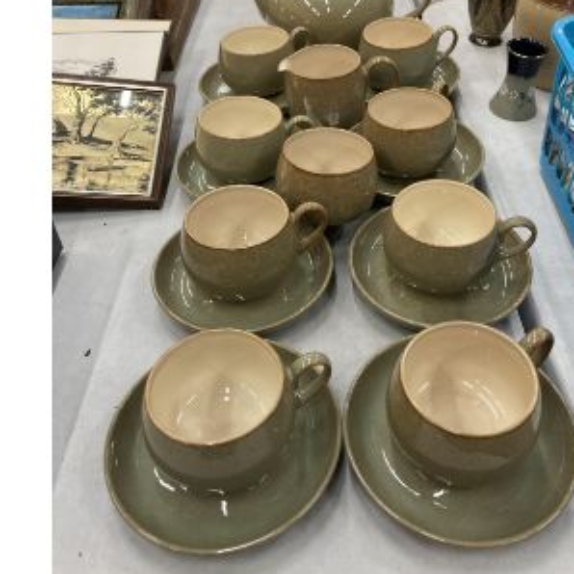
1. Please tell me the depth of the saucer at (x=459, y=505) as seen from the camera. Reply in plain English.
0.719 m from the camera.
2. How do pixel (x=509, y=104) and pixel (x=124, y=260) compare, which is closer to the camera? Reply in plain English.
Looks like pixel (x=124, y=260).
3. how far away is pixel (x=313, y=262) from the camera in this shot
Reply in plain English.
Roughly 0.891 m.
